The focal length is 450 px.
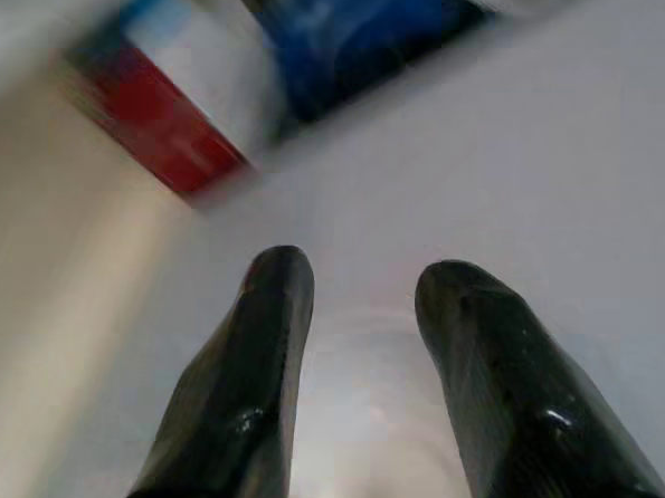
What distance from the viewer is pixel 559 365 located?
62 mm

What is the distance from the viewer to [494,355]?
0.065m

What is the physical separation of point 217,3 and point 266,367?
34.85 inches

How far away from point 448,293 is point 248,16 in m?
0.921

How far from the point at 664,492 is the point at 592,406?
13 millimetres

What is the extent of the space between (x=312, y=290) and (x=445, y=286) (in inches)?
1.17

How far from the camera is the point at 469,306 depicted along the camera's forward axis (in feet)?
0.244

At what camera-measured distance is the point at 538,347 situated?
0.064 metres

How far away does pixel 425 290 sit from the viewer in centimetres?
9.8

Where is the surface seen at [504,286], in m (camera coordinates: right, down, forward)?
(0.030, 0.007, 0.079)

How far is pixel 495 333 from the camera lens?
67 millimetres

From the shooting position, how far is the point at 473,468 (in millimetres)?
72

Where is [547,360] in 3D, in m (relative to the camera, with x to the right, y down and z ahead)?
(0.030, 0.015, 0.062)

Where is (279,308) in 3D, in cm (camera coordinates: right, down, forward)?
(-0.8, 0.9, 7.1)

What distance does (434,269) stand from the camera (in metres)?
0.096

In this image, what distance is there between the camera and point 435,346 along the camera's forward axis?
0.093m
